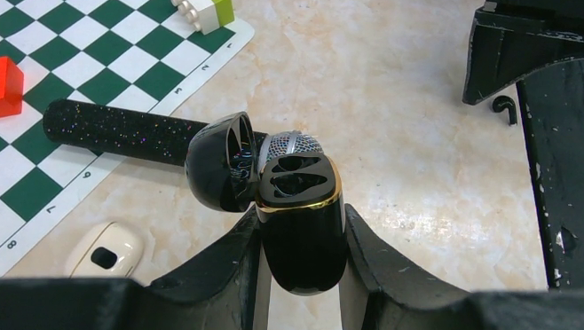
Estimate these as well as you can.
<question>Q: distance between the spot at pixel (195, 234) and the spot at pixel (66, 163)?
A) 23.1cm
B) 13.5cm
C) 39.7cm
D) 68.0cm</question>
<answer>B</answer>
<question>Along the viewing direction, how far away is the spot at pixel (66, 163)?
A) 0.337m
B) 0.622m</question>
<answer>A</answer>
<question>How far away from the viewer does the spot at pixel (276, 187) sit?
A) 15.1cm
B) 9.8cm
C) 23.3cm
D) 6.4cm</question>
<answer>B</answer>
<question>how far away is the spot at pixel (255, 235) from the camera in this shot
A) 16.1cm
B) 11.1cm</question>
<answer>B</answer>
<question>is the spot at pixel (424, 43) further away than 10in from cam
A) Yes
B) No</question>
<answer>A</answer>
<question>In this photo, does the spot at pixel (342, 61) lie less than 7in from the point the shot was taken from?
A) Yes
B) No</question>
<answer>B</answer>
